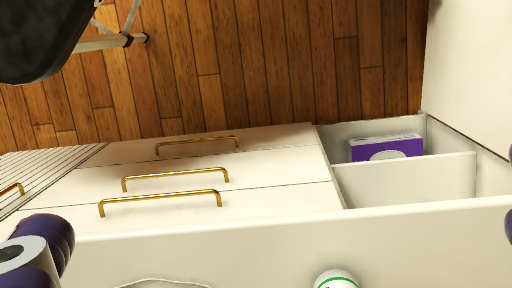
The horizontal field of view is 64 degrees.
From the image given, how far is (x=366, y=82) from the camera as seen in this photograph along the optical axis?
1.34m

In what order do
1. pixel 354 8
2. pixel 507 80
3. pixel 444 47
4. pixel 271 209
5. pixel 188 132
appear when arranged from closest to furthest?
pixel 271 209, pixel 507 80, pixel 444 47, pixel 354 8, pixel 188 132

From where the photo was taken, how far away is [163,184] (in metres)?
0.89

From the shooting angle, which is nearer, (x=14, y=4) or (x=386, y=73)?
(x=14, y=4)

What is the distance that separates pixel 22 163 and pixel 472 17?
1244mm

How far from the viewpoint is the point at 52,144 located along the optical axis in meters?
1.45

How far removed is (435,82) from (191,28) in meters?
0.75

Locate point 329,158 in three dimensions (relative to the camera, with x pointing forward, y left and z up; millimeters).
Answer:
(1327, -236, -47)

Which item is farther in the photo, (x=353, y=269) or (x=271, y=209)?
(x=271, y=209)

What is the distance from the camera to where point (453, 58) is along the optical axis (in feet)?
3.36

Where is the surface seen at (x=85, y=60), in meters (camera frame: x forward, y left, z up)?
(1.358, 0.561, 0.275)

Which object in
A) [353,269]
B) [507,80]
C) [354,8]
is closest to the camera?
[353,269]

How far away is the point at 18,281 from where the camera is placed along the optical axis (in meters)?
0.09

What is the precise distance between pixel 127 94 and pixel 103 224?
0.74m

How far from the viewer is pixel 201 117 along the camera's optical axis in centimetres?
139.4

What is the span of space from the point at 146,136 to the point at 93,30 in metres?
0.38

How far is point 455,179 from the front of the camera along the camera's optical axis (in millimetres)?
982

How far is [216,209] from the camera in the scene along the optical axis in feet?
2.41

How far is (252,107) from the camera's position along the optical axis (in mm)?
1377

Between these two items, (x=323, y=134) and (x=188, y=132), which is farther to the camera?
(x=188, y=132)

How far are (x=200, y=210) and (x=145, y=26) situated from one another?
80.4cm

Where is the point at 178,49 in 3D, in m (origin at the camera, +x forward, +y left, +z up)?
(1.335, 0.251, 0.306)

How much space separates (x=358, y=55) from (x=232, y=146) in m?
0.52
